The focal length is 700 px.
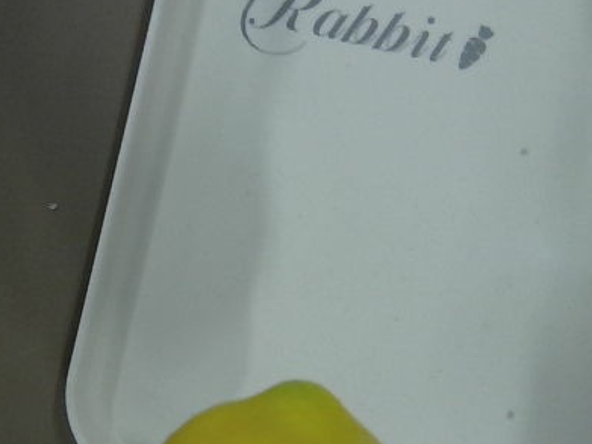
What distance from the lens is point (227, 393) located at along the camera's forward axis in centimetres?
25.0

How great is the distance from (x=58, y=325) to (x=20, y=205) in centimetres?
4.5

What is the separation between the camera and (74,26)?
244mm

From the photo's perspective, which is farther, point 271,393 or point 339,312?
point 339,312

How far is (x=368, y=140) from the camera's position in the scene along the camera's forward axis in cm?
25.3

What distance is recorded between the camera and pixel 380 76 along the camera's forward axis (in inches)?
9.97

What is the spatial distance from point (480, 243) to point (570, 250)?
3.1cm

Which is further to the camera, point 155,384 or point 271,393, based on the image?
point 155,384

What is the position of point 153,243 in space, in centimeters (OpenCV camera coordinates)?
(-5.1, 0.8, 24.7)

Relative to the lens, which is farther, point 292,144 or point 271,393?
point 292,144

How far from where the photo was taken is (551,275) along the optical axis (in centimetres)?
25.9

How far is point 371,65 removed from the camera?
0.829 ft

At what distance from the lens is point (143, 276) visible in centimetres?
24.7

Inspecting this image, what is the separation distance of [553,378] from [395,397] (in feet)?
0.183

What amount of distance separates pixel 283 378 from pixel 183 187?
0.076 metres

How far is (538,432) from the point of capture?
0.259 meters

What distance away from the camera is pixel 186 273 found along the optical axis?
248 mm

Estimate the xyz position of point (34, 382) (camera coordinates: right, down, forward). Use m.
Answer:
(-0.094, 0.058, 0.245)

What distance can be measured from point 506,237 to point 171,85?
13.0 centimetres

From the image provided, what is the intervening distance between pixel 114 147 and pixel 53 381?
0.284ft

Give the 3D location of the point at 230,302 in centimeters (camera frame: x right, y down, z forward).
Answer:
(-2.3, 2.9, 25.0)
